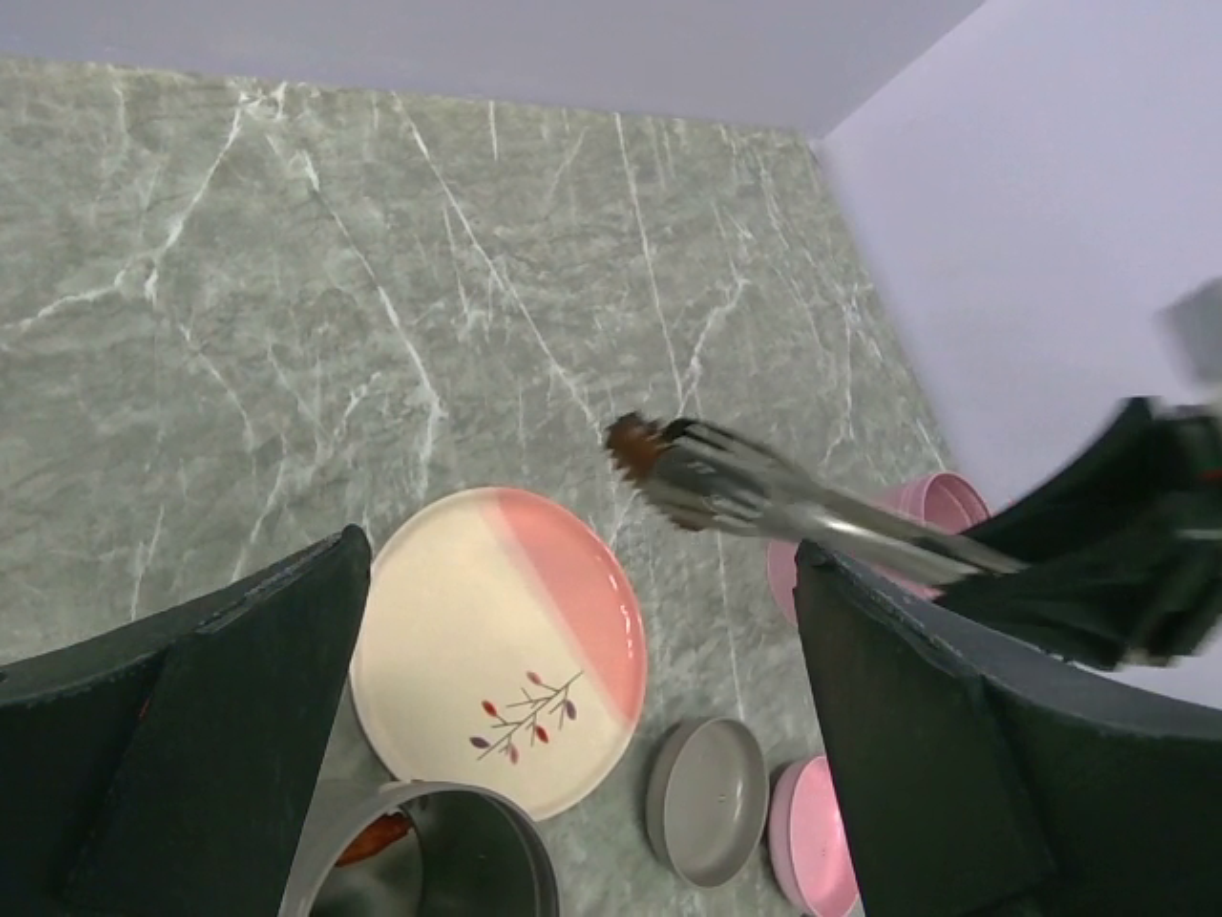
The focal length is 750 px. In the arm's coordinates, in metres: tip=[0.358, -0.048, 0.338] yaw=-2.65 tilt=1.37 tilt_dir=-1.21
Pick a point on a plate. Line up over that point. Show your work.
Plate: pixel (503, 660)
Spot straight below the gripper: (262, 712)
Offset right in the picture ≈ 0.135 m
Offset up in the picture ≈ 0.043 m
Picture right, in the arm's axes = (cos(yaw), sin(yaw)) = (cos(-2.65), sin(-2.65)) = (-0.882, -0.472)
Picture up, in the arm's axes = (-sin(yaw), cos(yaw)) = (0.472, -0.882)
Move = offset right × picture right + offset up × picture up = 0.135 × (-0.882, -0.472) + 0.043 × (0.472, -0.882) = (-0.099, -0.102) m
New position = tip + move = (0.358, -0.048) + (-0.099, -0.102) = (0.259, -0.150) m
Length of the move = √((-0.099)² + (-0.102)²) = 0.142 m
Lined up before the move (within 0.02 m)? 0.142 ≥ 0.02, so no
